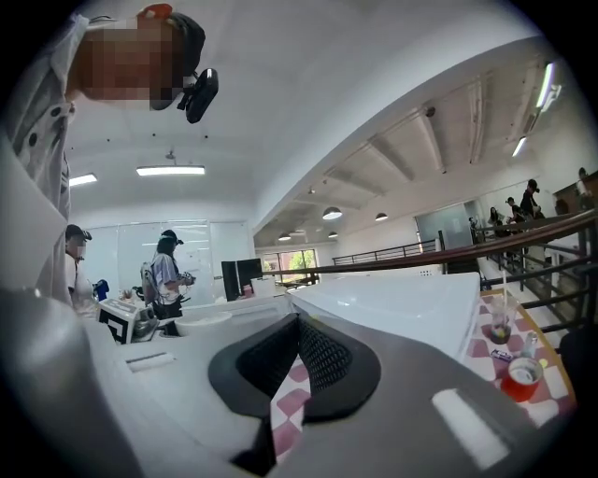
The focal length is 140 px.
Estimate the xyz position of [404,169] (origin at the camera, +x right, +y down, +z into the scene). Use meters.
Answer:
(3.595, -2.467, 3.889)

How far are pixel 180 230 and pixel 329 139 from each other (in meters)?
3.352

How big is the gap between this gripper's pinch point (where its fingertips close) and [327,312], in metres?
0.157

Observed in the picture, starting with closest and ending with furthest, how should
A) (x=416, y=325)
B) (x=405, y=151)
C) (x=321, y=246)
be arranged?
1. (x=416, y=325)
2. (x=405, y=151)
3. (x=321, y=246)

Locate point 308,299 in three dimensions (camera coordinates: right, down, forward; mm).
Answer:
(23, 141, 328)

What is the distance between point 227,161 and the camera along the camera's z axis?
9.098 feet

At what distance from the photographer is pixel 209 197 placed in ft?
9.892

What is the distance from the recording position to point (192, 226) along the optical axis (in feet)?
9.079

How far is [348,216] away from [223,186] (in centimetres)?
491.1

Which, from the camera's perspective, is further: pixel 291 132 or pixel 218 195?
pixel 218 195

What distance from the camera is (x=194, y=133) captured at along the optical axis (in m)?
1.880

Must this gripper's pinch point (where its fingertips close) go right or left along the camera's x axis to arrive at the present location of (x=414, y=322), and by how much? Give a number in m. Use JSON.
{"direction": "right", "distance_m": 0.140}

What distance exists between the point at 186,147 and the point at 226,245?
2306 mm

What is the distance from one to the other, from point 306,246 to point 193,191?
4411 millimetres

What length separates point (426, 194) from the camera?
12.562 ft

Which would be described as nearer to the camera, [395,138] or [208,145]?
[208,145]

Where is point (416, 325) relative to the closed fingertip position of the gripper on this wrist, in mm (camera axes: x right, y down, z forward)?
(138, 41, 10)

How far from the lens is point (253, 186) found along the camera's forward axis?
3394mm

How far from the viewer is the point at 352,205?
554.6cm

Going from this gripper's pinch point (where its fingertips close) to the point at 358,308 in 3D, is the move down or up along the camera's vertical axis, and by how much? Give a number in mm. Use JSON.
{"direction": "down", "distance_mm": 60}

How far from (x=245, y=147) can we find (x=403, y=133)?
12.353ft

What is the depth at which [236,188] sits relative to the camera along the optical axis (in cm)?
338.9

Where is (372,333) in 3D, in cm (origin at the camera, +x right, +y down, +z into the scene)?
(8.6, 11.0, 13.9)

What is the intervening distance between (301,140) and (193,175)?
286.1 cm

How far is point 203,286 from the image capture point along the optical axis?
2.684 metres

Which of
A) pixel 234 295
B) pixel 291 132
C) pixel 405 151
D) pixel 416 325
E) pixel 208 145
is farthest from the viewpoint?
pixel 405 151

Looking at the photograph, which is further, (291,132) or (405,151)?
(405,151)
